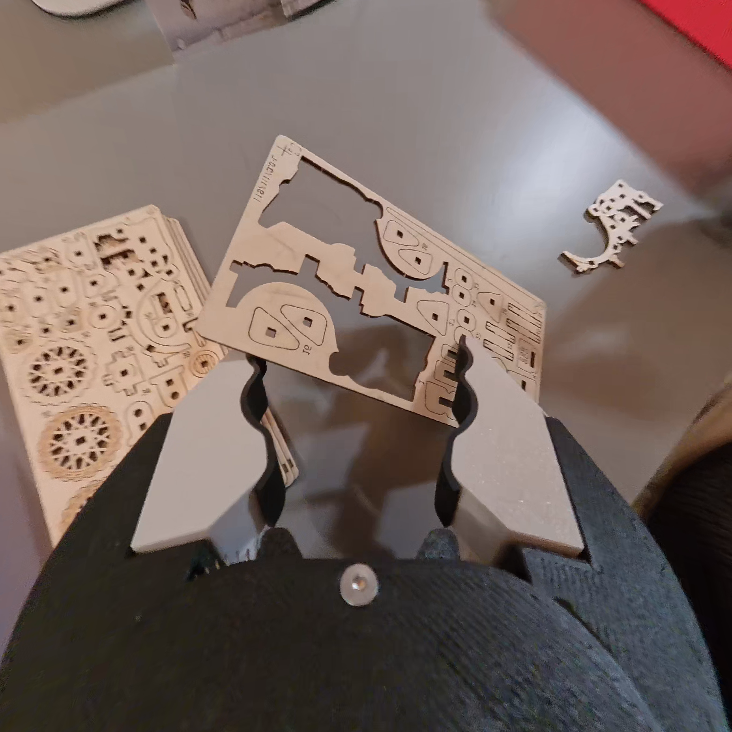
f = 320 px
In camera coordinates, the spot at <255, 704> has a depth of 0.039 meters.
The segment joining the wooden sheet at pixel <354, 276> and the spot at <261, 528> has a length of 0.099 meters.
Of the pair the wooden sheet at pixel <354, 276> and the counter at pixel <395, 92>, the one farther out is the counter.
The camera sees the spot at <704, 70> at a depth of 0.266 meters.
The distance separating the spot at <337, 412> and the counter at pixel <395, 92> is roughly 0.237 meters.
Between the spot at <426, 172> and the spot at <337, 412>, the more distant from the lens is the spot at <426, 172>.
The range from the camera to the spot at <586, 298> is 0.197 meters.
